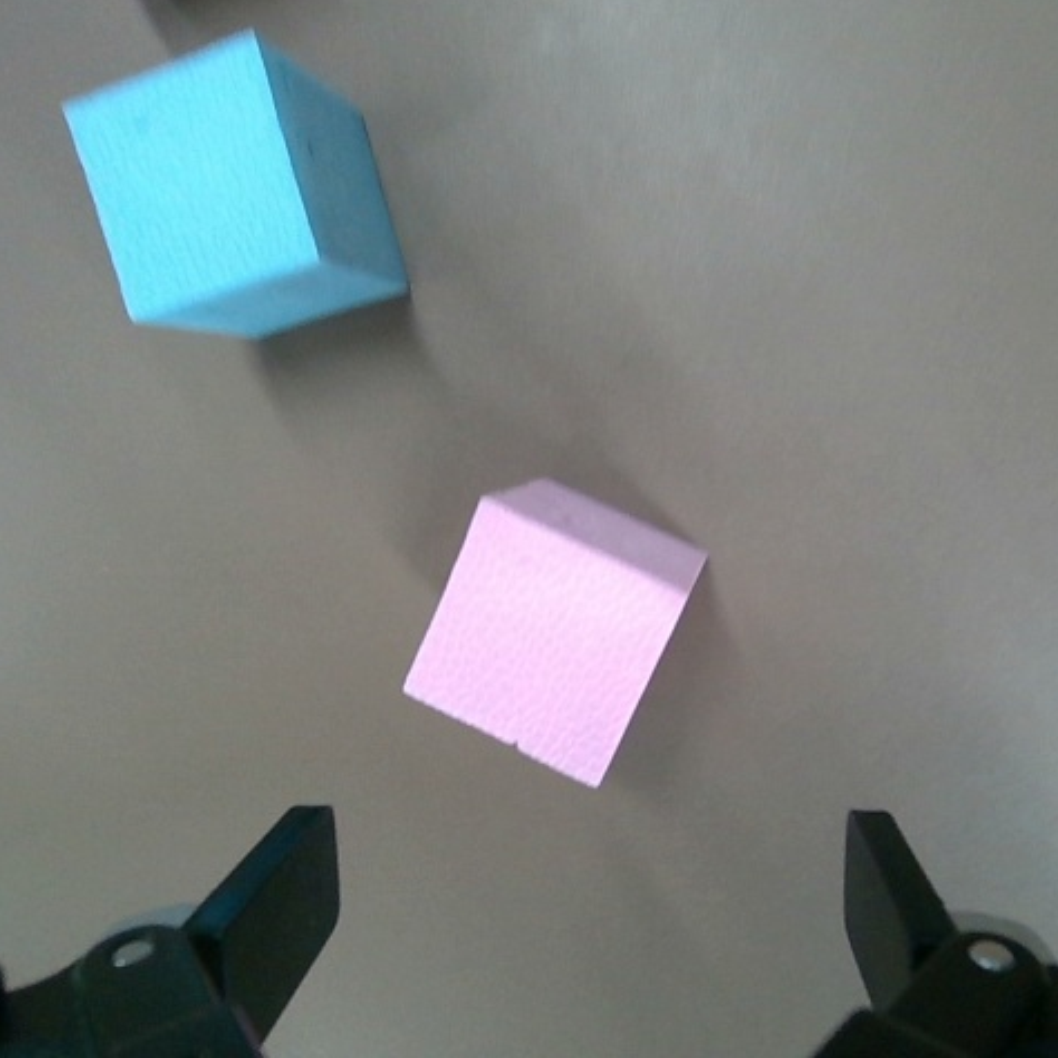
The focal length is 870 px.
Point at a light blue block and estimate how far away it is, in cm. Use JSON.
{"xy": [239, 188], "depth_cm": 22.8}
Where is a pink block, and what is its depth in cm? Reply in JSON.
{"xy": [554, 630], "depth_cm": 23.1}
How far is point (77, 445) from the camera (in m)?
0.312
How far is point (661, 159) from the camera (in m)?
0.270
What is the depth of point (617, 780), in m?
0.301
